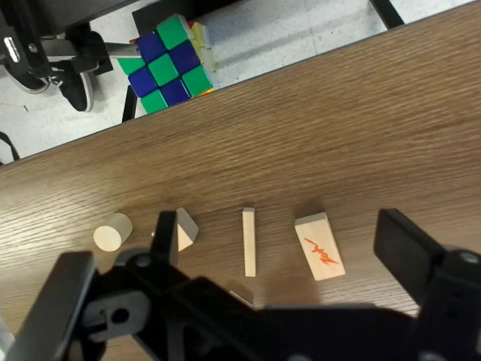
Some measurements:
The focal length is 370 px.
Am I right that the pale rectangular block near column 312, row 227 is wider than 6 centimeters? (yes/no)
No

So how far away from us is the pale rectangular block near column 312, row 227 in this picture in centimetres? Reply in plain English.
The depth of the pale rectangular block near column 312, row 227 is 32.7 centimeters.

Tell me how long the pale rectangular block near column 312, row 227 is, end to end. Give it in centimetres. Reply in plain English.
The estimate for the length of the pale rectangular block near column 312, row 227 is 6.2 centimeters.

